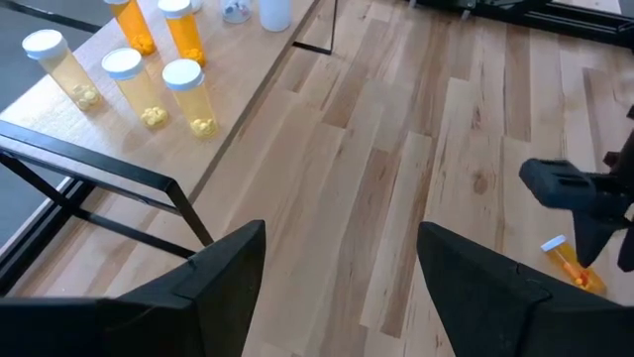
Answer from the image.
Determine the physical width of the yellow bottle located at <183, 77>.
0.8 inches
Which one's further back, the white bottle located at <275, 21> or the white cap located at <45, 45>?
the white bottle
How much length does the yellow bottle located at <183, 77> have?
2.5 inches
